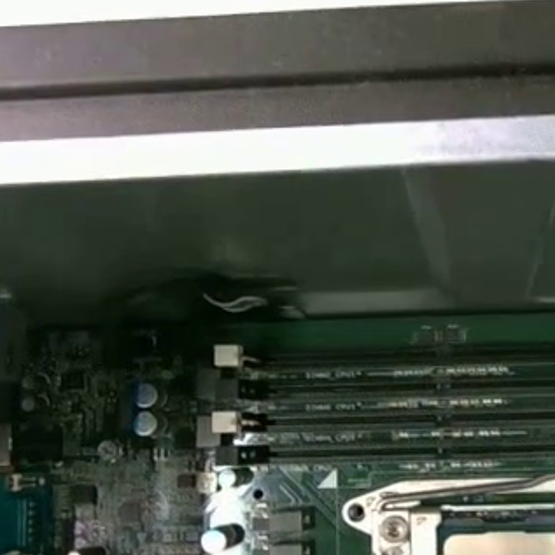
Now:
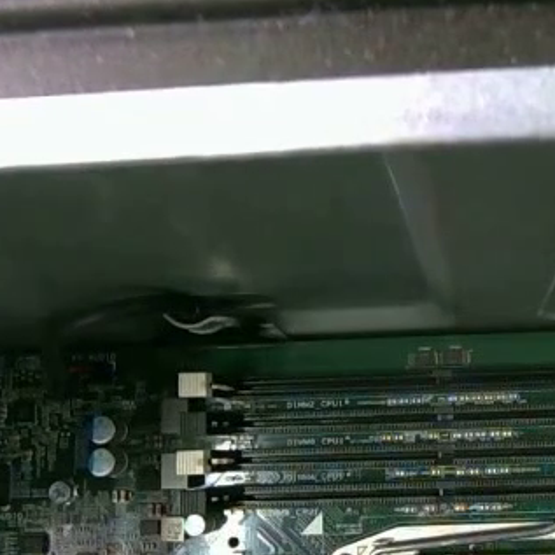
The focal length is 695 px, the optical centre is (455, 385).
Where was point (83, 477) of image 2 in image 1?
[127, 437]
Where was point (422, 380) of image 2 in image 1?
[425, 354]
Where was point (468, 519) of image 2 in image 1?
[463, 474]
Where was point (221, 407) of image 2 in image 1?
[248, 376]
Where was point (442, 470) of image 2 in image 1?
[441, 432]
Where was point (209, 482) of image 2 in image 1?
[238, 441]
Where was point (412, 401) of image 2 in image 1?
[415, 372]
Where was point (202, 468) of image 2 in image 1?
[234, 427]
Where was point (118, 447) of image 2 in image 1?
[158, 411]
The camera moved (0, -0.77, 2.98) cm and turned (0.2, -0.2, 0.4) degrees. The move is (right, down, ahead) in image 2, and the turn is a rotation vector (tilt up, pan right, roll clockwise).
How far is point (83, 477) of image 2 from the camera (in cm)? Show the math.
Match in image 1: (127, 437)
Lens distortion: small
With the camera's turn undone = (127, 437) rotated by (-0.2, 0.2, -0.4) degrees = (130, 442)
Parallax in x = 130 − 83 = 47 px
Pixels from centre = 130 − 455 = -325 px
Depth = (focal length × move right − pixels from centre × move ahead) ÷ parallax = (695 × 0 − (-325) × 2.98) ÷ 47 = (0 − (-968.5)) ÷ 47 = 968.5 ÷ 47 = 20.6 cm
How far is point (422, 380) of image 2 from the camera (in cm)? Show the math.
Match in image 1: (425, 354)
Lens distortion: small
With the camera's turn undone = (425, 354) rotated by (-0.2, 0.2, -0.4) degrees = (427, 357)
Parallax in y = 357 − 380 = -23 px
Pixels from centre = 357 − 385 = -28 px
Depth = (focal length × move down − pixels from centre × move ahead) ÷ parallax = (695 × (-0.77) − (-28) × 2.98) ÷ (-23) = (-535.15 − (-83.44)) ÷ (-23) = -451.71 ÷ (-23) = 19.6 cm
